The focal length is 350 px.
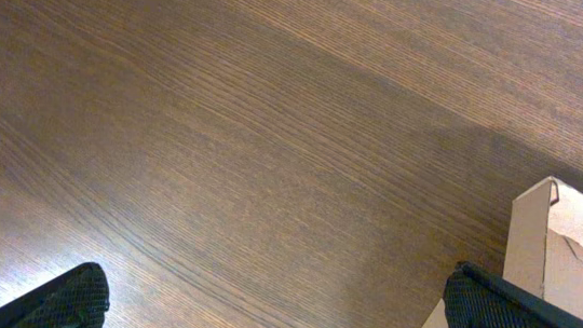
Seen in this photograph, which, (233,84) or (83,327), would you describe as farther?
(233,84)

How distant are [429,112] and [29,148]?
0.42 meters

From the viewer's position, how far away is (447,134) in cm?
33.6

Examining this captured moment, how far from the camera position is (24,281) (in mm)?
370

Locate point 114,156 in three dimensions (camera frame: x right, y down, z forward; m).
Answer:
(-0.188, -0.007, 0.366)

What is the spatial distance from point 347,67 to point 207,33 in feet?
0.49

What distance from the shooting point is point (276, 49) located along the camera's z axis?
35.5cm

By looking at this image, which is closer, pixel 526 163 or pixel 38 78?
pixel 526 163

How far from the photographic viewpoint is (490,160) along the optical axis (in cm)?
33.1

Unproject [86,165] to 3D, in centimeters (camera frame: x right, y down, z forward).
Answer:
(-22.0, 0.2, 36.9)

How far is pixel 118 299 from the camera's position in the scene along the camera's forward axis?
0.36 meters

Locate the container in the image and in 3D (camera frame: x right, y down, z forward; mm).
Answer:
(573, 251), at (243, 76, 306)

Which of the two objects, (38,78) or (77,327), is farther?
(38,78)

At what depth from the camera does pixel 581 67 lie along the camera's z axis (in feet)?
1.07

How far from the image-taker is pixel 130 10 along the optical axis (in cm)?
37.3

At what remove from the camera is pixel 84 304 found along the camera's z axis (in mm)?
84

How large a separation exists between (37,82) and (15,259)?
0.20 meters

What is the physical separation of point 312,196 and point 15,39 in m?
0.38
